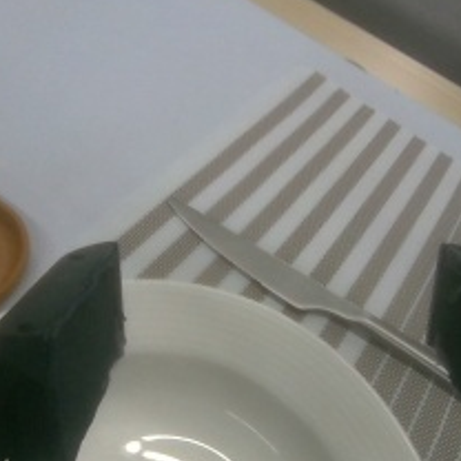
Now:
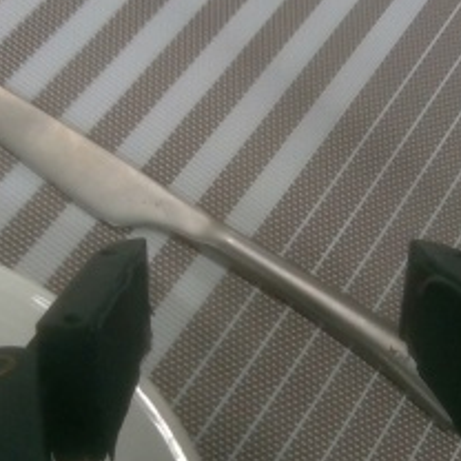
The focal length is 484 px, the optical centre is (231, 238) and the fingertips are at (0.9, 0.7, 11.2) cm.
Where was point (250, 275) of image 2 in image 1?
[383, 343]
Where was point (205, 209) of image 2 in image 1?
[348, 302]
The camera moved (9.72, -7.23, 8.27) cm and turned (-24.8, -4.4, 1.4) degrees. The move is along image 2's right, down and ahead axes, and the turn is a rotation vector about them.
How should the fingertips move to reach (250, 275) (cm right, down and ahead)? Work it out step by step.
Same point in image 1: (383, 343)
Lens distortion: small
Without the rotation = (383, 343) rotated by (24.8, 4.4, -1.4) degrees = (426, 126)
Shift in x = 426 − 250 = 176 px
Pixels from centre = 426 − 231 = 195 px
Depth = (focal length × move right − pixels from centre × move ahead) ÷ shift = (484 × 9.72 − 195 × 8.27) ÷ 176 = (4704.48 − 1612.65) ÷ 176 = 3091.83 ÷ 176 = 17.6 cm
Right of the camera = (x − centre x) × depth ÷ focal length = (250 − 231) × 17.6 ÷ 484 = 0.7 cm
Down from the camera = (y − centre y) × depth ÷ focal length = (275 − 238) × 17.6 ÷ 484 = 1.3 cm
From the fingertips = (right, down, depth) − fingertips = (0.7, 1.3, 17.6) − (0.9, 0.7, 11.2) = (-0.2, 0.6, 6.4) cm
Between the fingers? no
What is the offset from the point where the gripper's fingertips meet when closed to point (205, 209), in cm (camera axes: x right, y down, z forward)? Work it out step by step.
Same point in image 1: (348, 302)
Lens distortion: small
Without the rotation = (348, 302) rotated by (24.8, 4.4, -1.4) degrees = (393, 83)
Shift in x = 393 − 205 = 188 px
Pixels from centre = 393 − 231 = 162 px
Depth = (focal length × move right − pixels from centre × move ahead) ÷ shift = (484 × 9.72 − 162 × 8.27) ÷ 188 = (4704.48 − 1339.74) ÷ 188 = 3364.74 ÷ 188 = 17.9 cm
Right of the camera = (x − centre x) × depth ÷ focal length = (205 − 231) × 17.9 ÷ 484 = -1.0 cm
Down from the camera = (y − centre y) × depth ÷ focal length = (209 − 238) × 17.9 ÷ 484 = -1.1 cm
From the fingertips = (right, down, depth) − fingertips = (-1.0, -1.1, 17.9) − (0.9, 0.7, 11.2) = (-1.9, -1.8, 6.7) cm
Between the fingers? no
